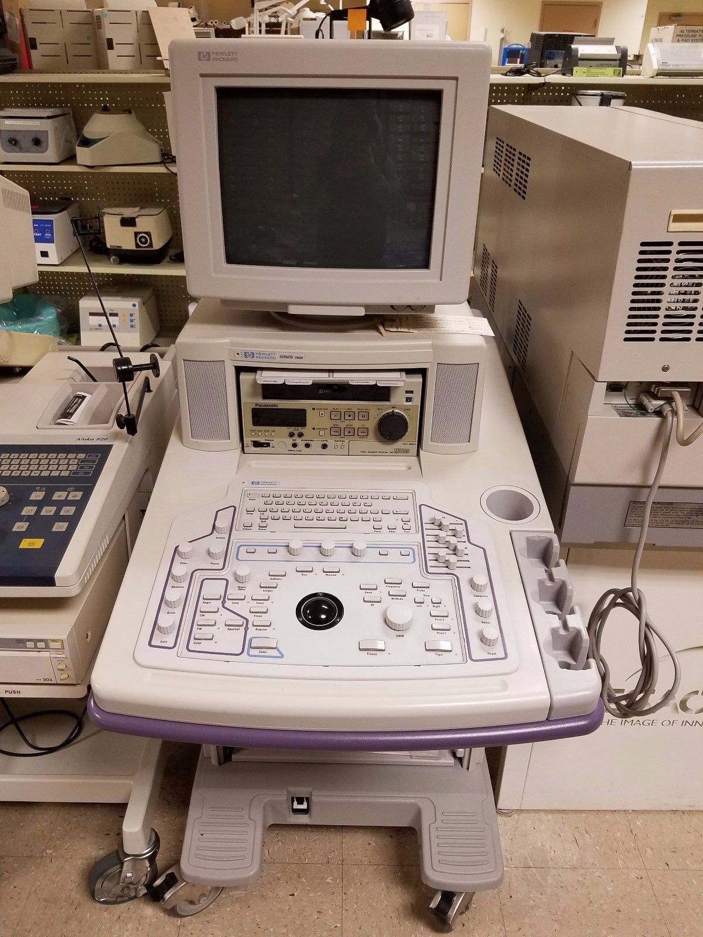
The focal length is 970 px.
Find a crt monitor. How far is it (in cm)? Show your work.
Pixel: (328, 171)
Edges: (179, 165), (480, 173)
Span in pixels = √((480 - 179)² + (173 - 165)²) = 301 px
Actual span ≈ 39.2 cm
Depth = focal length · actual span / span in pixels = 970 · 39.2 / 301 = 126.3 cm
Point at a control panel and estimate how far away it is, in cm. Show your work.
Pixel: (330, 593)
Edges: (153, 593), (499, 593)
Span in pixels = 499 - 153 = 346 px
Actual span ≈ 42.8 cm
Depth = focal length · actual span / span in pixels = 970 · 42.8 / 346 = 120.0 cm
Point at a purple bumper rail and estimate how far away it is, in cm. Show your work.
Pixel: (347, 739)
Edges: (96, 724), (590, 732)
Span in pixels = √((590 - 96)² + (732 - 724)²) = 494 px
Actual span ≈ 57.4 cm
Depth = focal length · actual span / span in pixels = 970 · 57.4 / 494 = 112.7 cm
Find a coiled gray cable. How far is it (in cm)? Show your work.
Pixel: (640, 612)
Edges: (625, 716), (668, 404)
Span in pixels = √((668 - 625)² + (716 - 404)²) = 315 px
Actual span ≈ 45.6 cm
Depth = focal length · actual span / span in pixels = 970 · 45.6 / 315 = 140.4 cm
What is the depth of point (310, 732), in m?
1.129
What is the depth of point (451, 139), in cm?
123.5
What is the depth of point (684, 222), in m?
1.152
